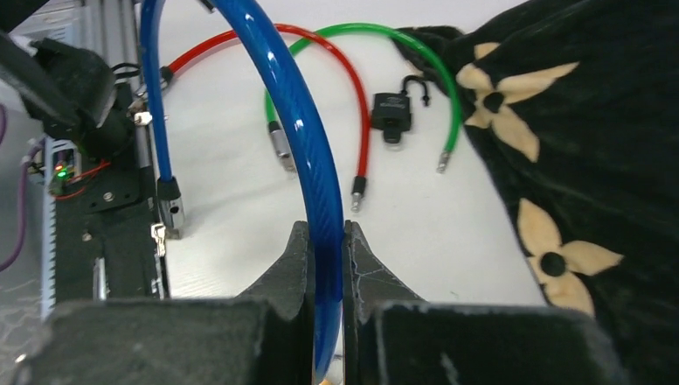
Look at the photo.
1. Estimate depth: the surface at 332,213.
around 115mm
2. What's the distance to the surface at 262,227 from the camera position?
around 458mm
3. What depth does the camera see the surface at 644,0 at?
around 362mm
4. Is the surface at 218,331 located more distant from the camera compared to the surface at 415,255? Write 1 for yes and 0 for no.
0
5. What's the camera depth reading for the surface at 497,5?
around 641mm
6. Tell me the distance from the viewpoint to the surface at 460,173.
around 497mm
7. Please determine how far apart the surface at 644,0 and the surface at 415,255 are.
around 341mm
8. Can you estimate how far the surface at 262,227 is from the surface at 218,331?
around 434mm
